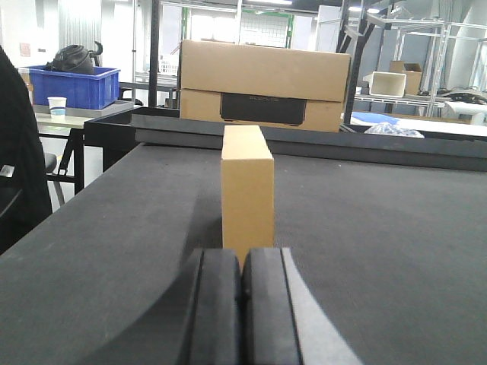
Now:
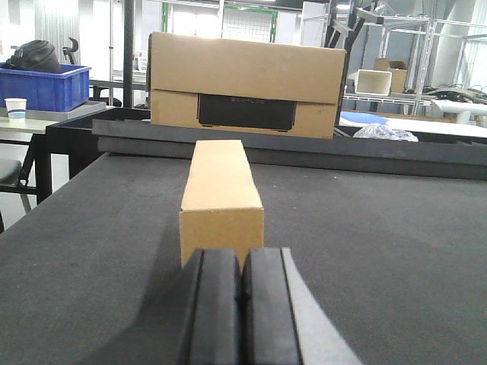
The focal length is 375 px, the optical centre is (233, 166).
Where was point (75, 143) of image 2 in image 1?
[109, 137]
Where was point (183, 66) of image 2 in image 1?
[209, 69]
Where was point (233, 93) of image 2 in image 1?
[252, 92]
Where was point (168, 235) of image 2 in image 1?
[200, 202]
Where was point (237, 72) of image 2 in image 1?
[255, 74]
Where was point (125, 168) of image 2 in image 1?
[159, 155]
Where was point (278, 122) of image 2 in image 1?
[290, 117]
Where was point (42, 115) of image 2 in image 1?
[79, 112]
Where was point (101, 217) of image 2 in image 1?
[146, 189]
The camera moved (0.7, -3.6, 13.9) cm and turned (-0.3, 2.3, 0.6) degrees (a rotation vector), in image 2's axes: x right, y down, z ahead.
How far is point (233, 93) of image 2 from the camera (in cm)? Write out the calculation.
Match in image 1: (252, 92)
Lens distortion: small
Without the rotation = (252, 92) rotated by (0.3, -2.3, -0.6) degrees = (236, 90)
Disparity in x = 236 - 233 = 3 px, too small to triangulate
Depth ≈ 93.2 cm
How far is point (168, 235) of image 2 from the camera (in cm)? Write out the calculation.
Match in image 1: (200, 202)
Lens distortion: small
Without the rotation = (200, 202) rotated by (0.3, -2.3, -0.6) degrees = (185, 201)
Disparity in y = 201 - 235 = -34 px
Pixels from centre = 201 - 166 = 35 px
Depth = (focal length * move down - pixels from centre * move ahead) / disparity = (375 * (-3.6) - 35 * 13.9) / (-34) = (-1350 - 486.5) / (-34) = -1836.5 / (-34) = 54.0 cm
